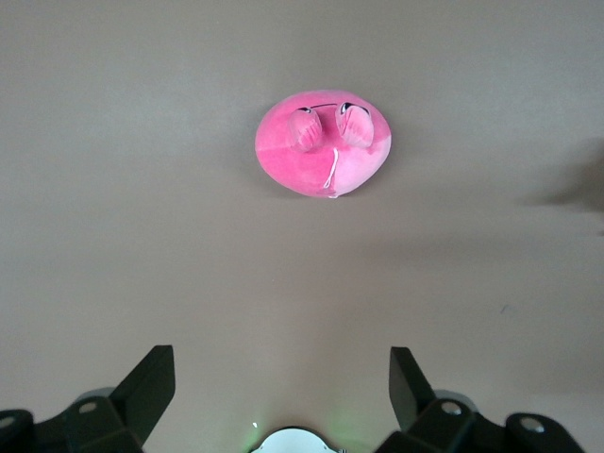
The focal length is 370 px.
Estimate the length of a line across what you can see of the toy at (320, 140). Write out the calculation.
Physical size ≈ 17.3 cm
Endpoints: (266, 113), (378, 169)
Size in pixels = √((378 - 266)² + (169 - 113)²) = 125 px
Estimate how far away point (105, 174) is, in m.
0.614
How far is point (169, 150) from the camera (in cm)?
60.1
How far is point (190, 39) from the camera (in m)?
0.562
